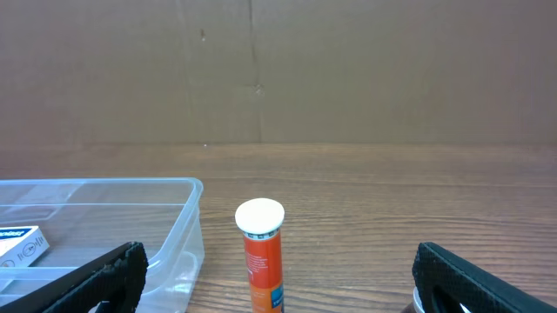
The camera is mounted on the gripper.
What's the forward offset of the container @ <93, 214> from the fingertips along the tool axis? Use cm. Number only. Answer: 22.3
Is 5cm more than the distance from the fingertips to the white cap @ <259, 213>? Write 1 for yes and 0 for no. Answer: 0
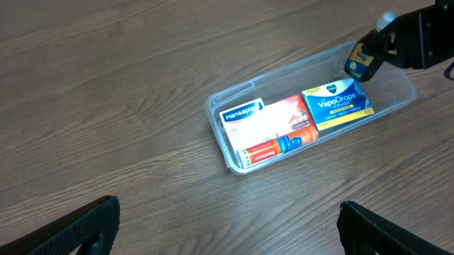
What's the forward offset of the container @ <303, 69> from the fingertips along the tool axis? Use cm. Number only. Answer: 33.9
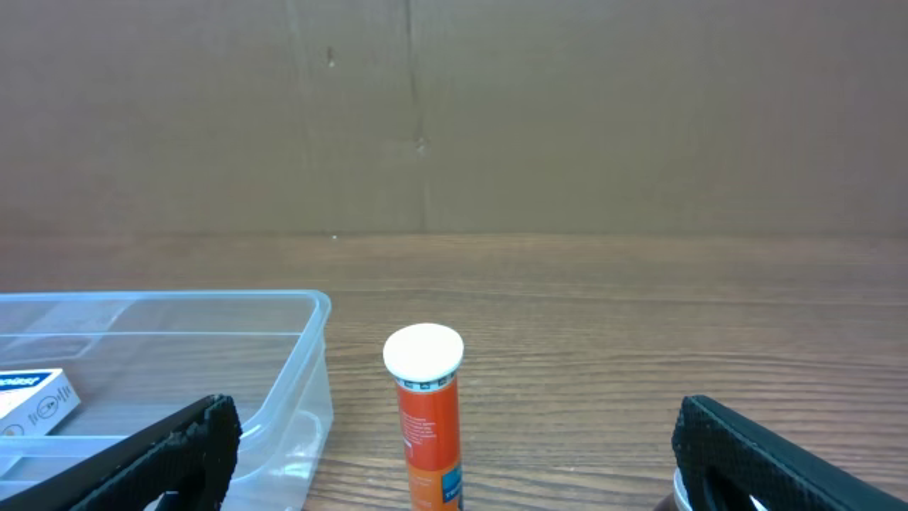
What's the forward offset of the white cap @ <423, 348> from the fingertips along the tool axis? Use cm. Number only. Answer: 9.2
